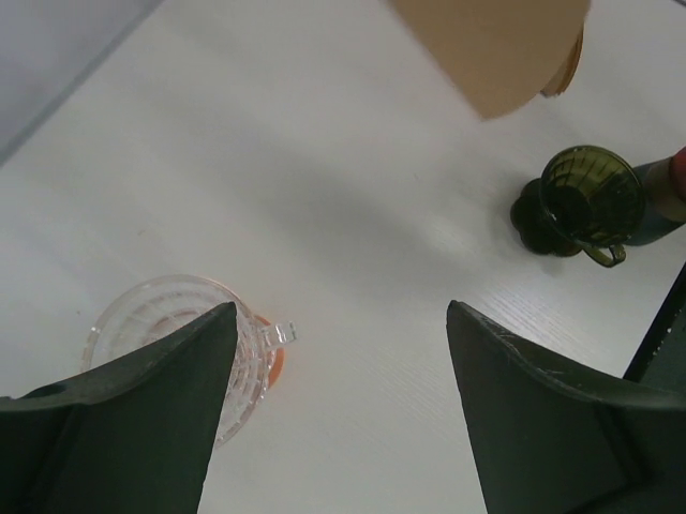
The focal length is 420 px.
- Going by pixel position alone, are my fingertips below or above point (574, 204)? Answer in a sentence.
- The fingertips appear below point (574, 204) in the camera image.
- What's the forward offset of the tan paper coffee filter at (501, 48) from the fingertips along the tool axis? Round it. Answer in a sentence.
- Measured along the approach axis, the fingertips are short of the tan paper coffee filter at (501, 48) by 5 in.
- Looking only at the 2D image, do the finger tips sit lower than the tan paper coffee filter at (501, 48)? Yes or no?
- Yes.
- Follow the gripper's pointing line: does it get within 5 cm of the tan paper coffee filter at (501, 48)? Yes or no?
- No
